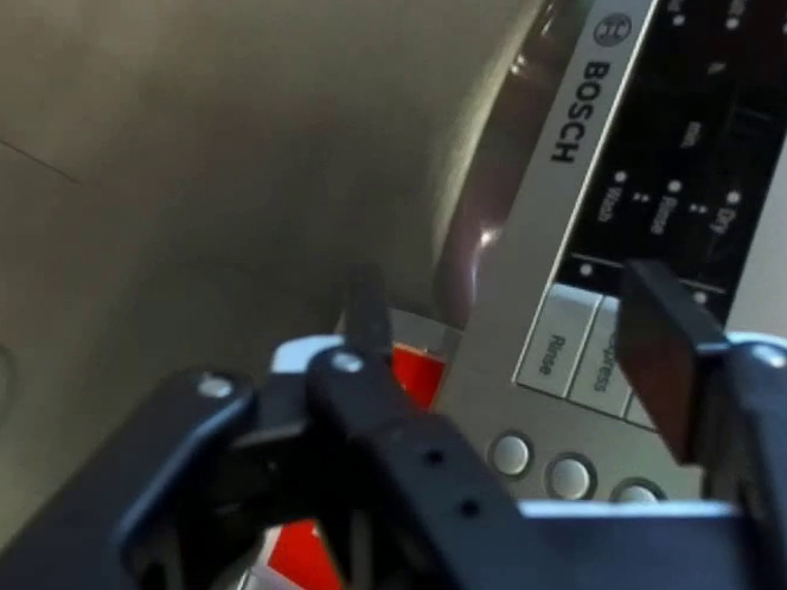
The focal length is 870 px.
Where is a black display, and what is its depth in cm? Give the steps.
Position in the image: (676, 188)
Edges: (627, 81), (785, 132)
Size in the image = √((785 - 627)² + (132 - 81)²) = 166 px
Physical size ≈ 4.7 cm
Distance = focal length · physical size / size in the image = 870 · 4.7 / 166 = 24.6 cm
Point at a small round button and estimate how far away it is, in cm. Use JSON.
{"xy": [507, 449], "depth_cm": 23.1}
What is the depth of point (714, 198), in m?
0.232
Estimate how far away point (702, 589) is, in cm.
8.5
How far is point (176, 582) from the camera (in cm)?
9.8
